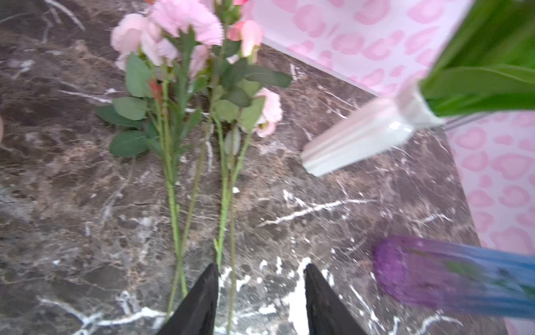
Question: As viewed from the wrist camera, by how much is the ruffled pink flower at (177,14) above or below the gripper's line, in centimeters? Roughly is fine.
Answer: 13 cm up

Question: Does the white vase at (379,126) appear on the left or right relative to the tool tip?
Answer: Right

Question: From where this photo was taken, how far away is the pale pink bloom at (246,30), in centimeters? Roughly is fine.
Answer: 27 cm

Question: Sideways, where's the ruffled pink flower at (177,14) compared to the fingertips, in centimeters? Roughly is fine.
Answer: 8 cm to the left

Question: Estimate depth: the white vase at (379,126). Give it in centimeters. Roughly is fine.
Answer: 21 cm

Question: From the tips of the fingers, how far forward along the approach axis is the ruffled pink flower at (177,14), in centimeters? Roughly is fine.
Answer: 17 cm

